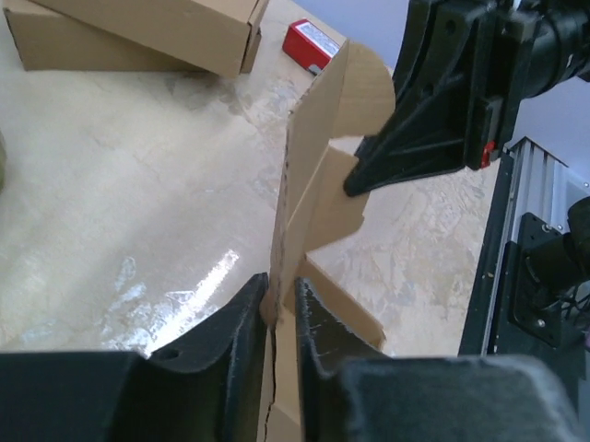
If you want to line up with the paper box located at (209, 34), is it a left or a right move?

left

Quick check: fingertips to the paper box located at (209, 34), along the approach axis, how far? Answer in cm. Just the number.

29.3

